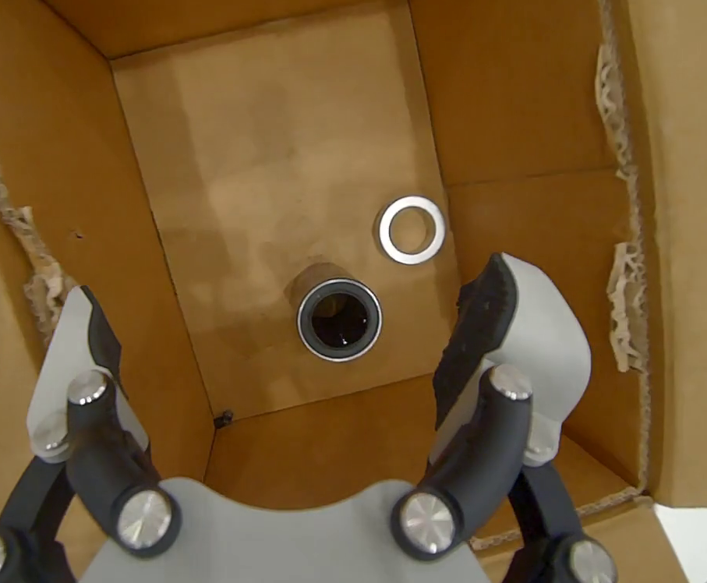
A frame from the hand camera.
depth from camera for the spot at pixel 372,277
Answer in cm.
29.2 cm.
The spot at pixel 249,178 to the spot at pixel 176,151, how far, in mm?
54 mm.
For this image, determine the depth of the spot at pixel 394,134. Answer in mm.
271 mm.
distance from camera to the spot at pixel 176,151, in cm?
24.0 cm.
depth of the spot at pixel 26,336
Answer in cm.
11.1 cm.
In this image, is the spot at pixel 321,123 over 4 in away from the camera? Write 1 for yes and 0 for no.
1
